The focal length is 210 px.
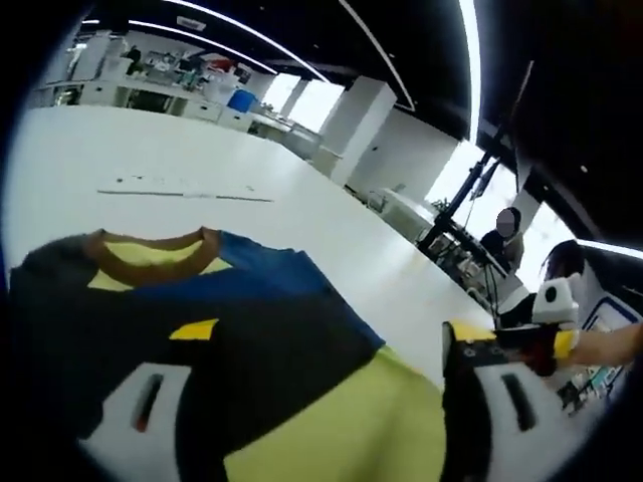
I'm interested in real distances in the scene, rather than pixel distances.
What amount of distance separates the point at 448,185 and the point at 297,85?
5.332 m

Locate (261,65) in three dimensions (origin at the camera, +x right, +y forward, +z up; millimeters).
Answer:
(-2315, 5100, 5698)

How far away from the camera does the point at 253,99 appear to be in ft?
6.541

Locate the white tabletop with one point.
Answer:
(151, 151)

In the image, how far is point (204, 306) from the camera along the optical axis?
132mm

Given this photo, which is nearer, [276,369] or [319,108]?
[276,369]

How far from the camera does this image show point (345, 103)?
12.972 ft

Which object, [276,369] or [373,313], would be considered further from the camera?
[373,313]

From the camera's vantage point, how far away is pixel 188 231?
0.191m

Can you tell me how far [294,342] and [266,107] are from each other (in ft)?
18.898

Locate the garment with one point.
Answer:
(201, 321)

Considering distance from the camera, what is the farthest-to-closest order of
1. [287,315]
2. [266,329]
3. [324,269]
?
[324,269], [287,315], [266,329]

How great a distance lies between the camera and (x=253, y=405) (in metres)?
0.092

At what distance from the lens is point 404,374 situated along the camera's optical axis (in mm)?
173

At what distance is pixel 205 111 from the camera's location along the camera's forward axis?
1.543m

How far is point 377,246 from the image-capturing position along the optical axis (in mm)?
464

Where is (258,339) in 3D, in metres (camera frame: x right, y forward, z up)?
(-0.053, 0.137, -0.077)

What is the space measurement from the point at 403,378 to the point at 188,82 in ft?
20.424

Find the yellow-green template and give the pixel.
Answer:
(352, 422)

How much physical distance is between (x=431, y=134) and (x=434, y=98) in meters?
1.123
